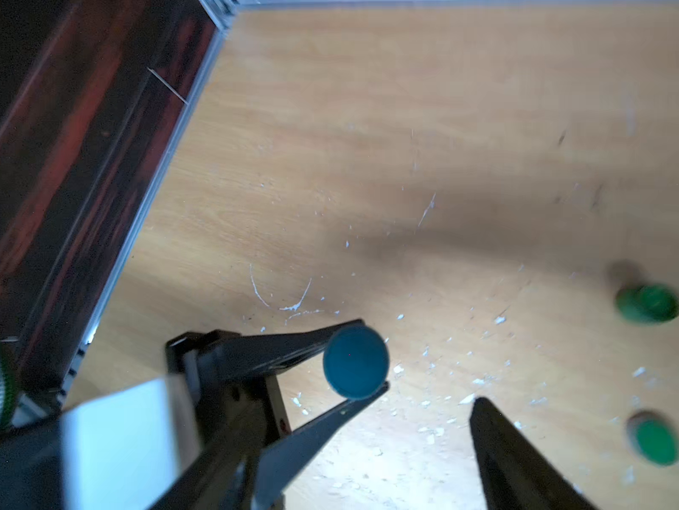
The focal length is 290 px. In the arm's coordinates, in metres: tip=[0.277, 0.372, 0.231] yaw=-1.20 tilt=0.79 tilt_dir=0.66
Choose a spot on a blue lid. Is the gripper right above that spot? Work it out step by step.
Blue lid: at (356, 355)
Going straight down, the gripper lands at: (419, 366)
Gap right in the picture ~ -0.012 m
Gap up in the picture ~ 0.016 m
Picture right, in the arm's axes = (cos(yaw), sin(yaw)) = (cos(-1.20), sin(-1.20)) = (0.362, -0.932)
Picture up, in the arm's axes = (-sin(yaw), cos(yaw)) = (0.932, 0.362)
Move = gap right * picture right + gap up * picture up = -0.012 * (0.362, -0.932) + 0.016 * (0.932, 0.362) = (0.011, 0.017) m
New position = tip + move = (0.277, 0.372) + (0.011, 0.017) = (0.288, 0.389) m
Length of the move = sqrt(0.011**2 + 0.017**2) = 0.02025 m
Lined up (within 0.02 m)? 0.02025 >= 0.02, so no
